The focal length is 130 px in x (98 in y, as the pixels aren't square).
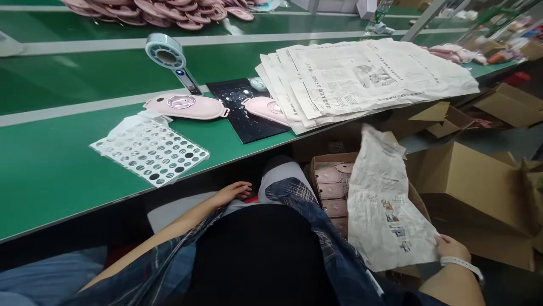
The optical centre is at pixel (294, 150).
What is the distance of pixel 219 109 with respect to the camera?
35.4cm

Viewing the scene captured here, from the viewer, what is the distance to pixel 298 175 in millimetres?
504

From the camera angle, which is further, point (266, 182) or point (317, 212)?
point (266, 182)

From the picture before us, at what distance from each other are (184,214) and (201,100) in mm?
377

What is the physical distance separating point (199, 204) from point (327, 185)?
531 mm

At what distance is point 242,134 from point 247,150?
2.33 inches

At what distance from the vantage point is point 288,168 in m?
0.51

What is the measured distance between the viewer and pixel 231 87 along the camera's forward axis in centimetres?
40.6

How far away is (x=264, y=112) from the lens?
1.146ft

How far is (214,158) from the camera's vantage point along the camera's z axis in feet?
1.02

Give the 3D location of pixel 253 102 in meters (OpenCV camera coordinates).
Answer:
(-0.114, -0.177, 0.363)

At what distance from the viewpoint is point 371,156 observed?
459 mm

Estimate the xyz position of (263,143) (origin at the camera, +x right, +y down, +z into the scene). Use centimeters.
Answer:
(-8.3, -2.7, 34.7)

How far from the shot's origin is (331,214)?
608 mm

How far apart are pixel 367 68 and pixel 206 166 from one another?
0.58 m

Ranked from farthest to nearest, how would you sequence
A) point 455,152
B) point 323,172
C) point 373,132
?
point 455,152, point 323,172, point 373,132

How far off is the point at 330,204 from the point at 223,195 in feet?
1.60

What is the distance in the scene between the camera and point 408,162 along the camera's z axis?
1.24 metres

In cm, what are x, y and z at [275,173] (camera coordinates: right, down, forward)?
(-7.3, 10.8, 48.9)

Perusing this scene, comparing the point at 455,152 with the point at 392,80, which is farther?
the point at 455,152

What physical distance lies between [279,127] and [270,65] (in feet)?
0.92

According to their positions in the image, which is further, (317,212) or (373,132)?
(373,132)

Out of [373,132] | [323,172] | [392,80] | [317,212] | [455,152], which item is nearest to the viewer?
[317,212]
